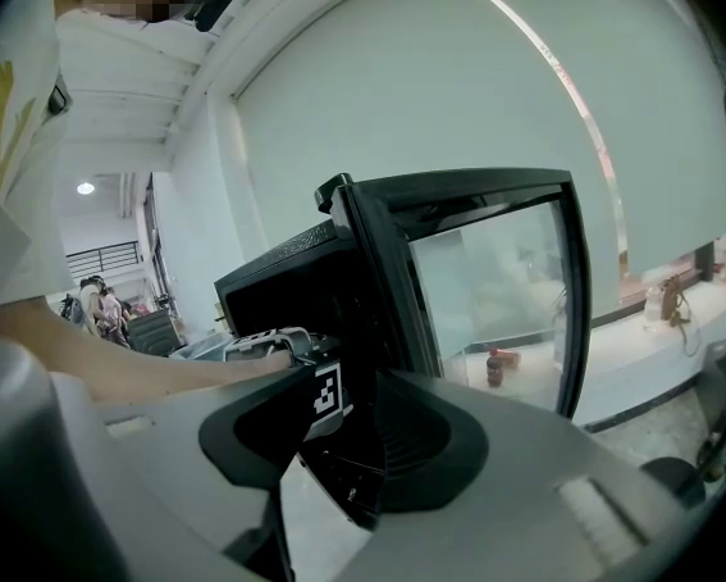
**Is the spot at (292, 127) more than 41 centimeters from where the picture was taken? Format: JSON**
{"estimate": true}

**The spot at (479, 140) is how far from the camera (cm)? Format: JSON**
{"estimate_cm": 50.4}

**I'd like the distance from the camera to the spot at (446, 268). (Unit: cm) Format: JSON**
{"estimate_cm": 13.9}

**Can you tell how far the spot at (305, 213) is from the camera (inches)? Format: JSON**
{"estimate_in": 35.5}

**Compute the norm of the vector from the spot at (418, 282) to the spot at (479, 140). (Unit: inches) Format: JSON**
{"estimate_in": 29.2}

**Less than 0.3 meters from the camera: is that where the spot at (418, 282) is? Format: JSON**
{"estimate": true}

